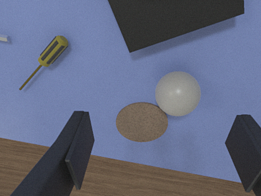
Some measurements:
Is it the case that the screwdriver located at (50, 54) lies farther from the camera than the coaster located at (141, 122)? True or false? false
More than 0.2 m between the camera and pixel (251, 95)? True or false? true
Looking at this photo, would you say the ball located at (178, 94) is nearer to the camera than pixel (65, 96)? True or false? true
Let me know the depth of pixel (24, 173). around 1.689 m
